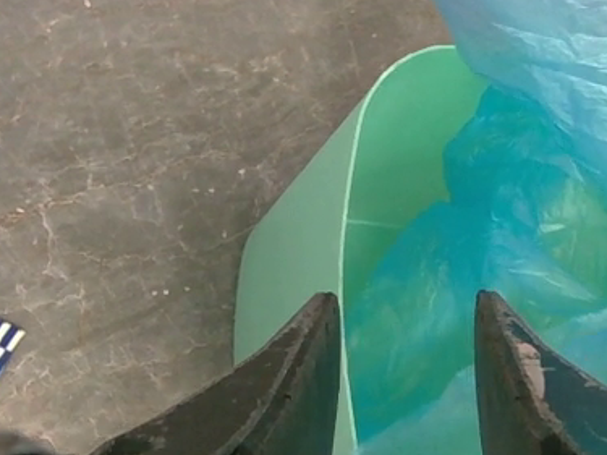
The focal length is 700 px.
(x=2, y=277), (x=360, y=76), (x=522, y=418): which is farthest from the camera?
(x=360, y=76)

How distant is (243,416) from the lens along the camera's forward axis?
0.280 ft

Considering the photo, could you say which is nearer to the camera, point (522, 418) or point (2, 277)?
point (522, 418)

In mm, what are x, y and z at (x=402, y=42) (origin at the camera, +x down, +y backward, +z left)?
(-155, -582, -84)

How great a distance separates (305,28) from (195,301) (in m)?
0.230

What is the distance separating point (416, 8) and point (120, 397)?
15.20 inches

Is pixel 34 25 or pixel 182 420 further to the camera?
pixel 34 25

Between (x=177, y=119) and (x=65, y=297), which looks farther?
(x=177, y=119)

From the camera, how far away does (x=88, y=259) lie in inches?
18.77

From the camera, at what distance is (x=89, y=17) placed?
50.9cm

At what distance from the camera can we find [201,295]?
0.493 m

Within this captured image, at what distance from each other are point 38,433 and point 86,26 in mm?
268

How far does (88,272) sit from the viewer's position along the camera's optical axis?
1.559 ft

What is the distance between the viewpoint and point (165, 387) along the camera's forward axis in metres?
0.474

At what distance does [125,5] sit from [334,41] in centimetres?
15.6

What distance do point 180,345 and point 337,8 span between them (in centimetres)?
29.1

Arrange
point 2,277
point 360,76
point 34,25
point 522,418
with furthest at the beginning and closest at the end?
point 360,76
point 34,25
point 2,277
point 522,418

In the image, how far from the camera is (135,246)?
1.597 feet

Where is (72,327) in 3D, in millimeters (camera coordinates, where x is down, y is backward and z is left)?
(63, -466, 142)

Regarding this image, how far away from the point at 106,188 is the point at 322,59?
19.3 centimetres

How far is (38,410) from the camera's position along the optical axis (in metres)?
0.451

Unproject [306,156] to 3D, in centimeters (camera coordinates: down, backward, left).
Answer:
(-5.4, -53.6, -0.4)

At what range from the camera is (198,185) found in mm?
507
